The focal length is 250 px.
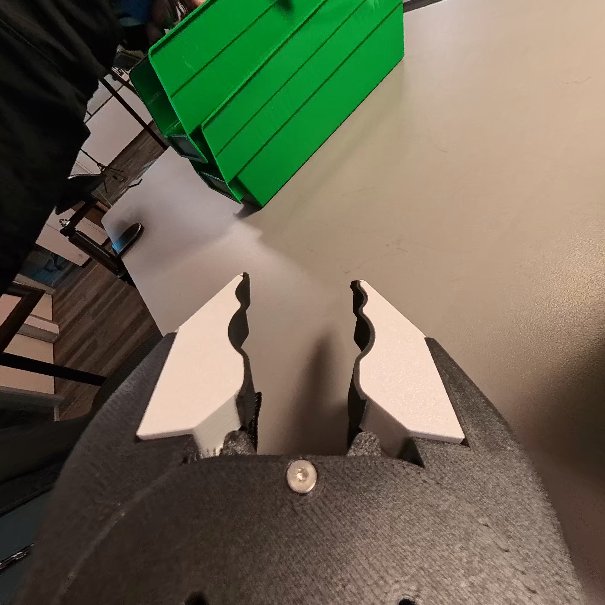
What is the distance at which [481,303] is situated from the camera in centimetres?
14.6

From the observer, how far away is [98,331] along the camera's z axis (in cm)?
225.5

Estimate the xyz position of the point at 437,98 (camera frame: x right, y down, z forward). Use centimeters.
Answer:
(13.4, -20.3, 25.2)

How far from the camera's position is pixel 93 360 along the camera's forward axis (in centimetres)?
205.4

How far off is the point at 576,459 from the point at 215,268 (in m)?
0.30

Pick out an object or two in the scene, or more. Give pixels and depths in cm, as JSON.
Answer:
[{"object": "pale table", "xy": [458, 164], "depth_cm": 20.1}, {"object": "green nested bins", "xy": [278, 108], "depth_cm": 25.5}]

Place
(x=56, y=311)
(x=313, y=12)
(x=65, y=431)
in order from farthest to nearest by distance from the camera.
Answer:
(x=56, y=311)
(x=65, y=431)
(x=313, y=12)

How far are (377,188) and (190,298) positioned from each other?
0.731 ft

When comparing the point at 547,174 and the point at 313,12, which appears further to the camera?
the point at 313,12

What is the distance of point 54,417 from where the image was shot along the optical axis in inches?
76.98

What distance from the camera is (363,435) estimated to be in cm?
6.1

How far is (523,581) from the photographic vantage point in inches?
1.55

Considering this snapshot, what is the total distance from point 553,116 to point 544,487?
0.780 feet

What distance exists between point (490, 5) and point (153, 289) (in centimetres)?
51.8

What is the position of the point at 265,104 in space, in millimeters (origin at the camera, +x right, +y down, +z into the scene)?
(-36, -192, 246)

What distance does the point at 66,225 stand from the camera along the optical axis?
49.8 centimetres

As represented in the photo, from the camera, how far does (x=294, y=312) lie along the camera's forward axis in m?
0.21

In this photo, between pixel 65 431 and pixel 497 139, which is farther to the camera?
pixel 65 431
